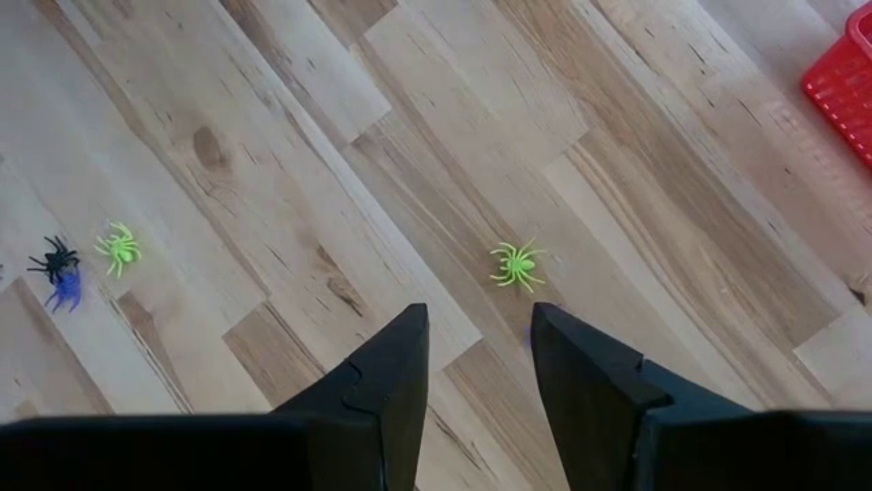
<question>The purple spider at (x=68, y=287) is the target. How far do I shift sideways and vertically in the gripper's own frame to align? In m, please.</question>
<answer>0.262 meters to the left and 0.073 meters down</answer>
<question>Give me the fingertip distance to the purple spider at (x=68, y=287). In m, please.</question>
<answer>0.320 meters</answer>
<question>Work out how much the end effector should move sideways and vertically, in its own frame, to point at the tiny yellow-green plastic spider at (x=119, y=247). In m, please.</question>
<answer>0.226 meters to the left and 0.047 meters down</answer>
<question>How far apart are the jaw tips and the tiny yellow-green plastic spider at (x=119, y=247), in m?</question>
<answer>0.290 meters</answer>
